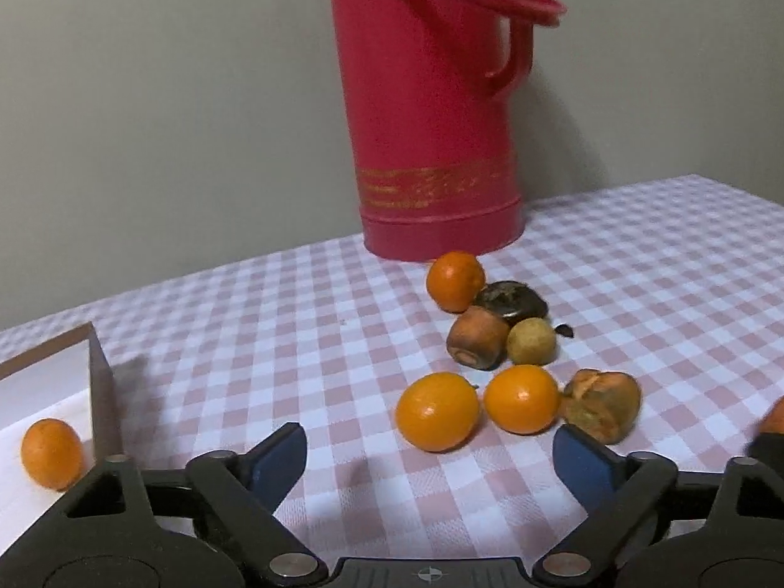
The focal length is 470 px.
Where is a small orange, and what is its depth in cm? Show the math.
Pixel: (438, 406)
Edges: (408, 441), (468, 382)
Size in the image = sqrt((468 - 408)**2 + (441 - 382)**2) = 84 px
Real size ~ 3.6 cm
Distance = focal length * real size / size in the image = 470 * 3.6 / 84 = 20.1 cm
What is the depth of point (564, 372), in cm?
23.8
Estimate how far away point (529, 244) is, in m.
0.397
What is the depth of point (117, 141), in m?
0.396
